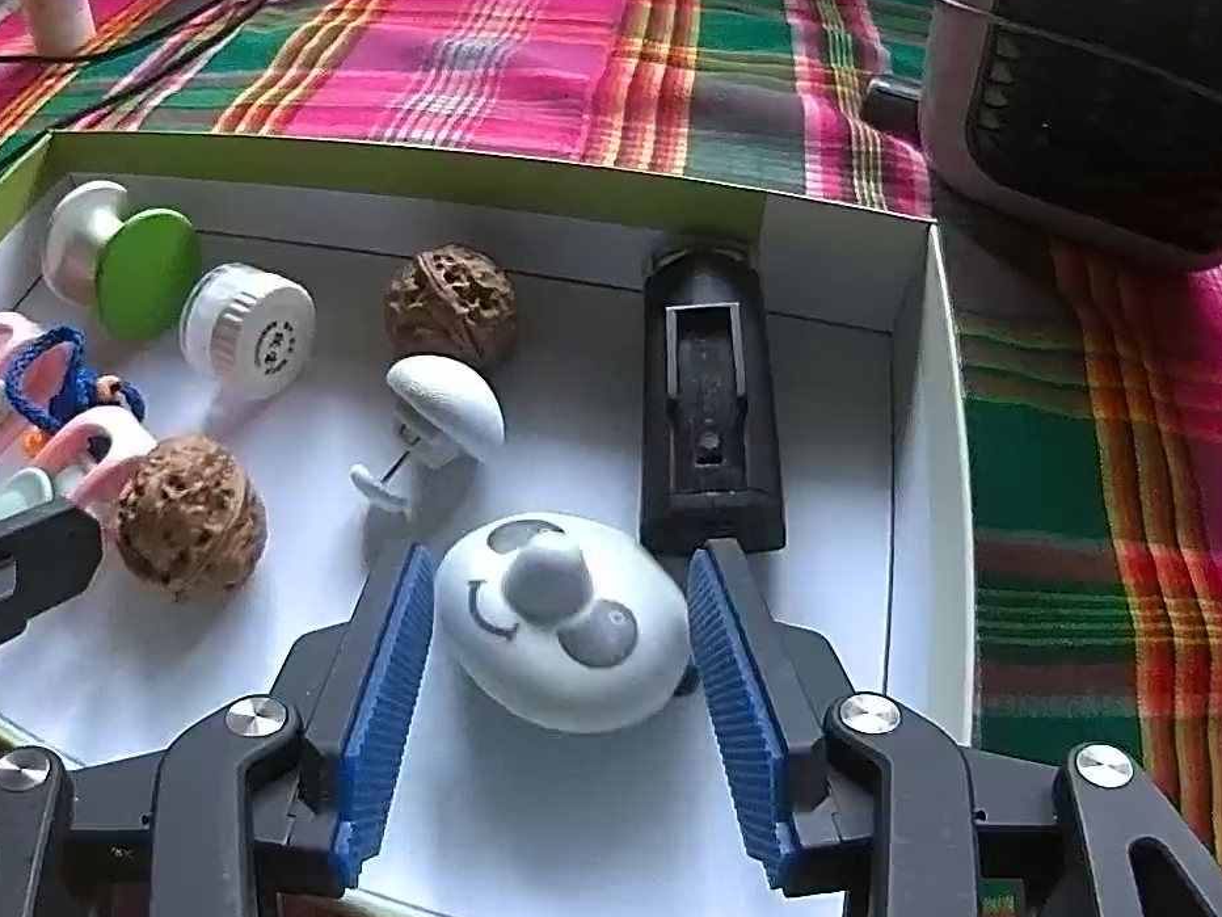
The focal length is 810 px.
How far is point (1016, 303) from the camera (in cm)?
19.0
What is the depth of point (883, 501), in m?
0.15
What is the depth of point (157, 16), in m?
0.34
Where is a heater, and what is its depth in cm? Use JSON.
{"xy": [1130, 3], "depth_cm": 14.6}
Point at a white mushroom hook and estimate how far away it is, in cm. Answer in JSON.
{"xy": [439, 402], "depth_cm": 14.4}
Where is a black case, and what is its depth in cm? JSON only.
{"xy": [711, 398], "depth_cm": 14.6}
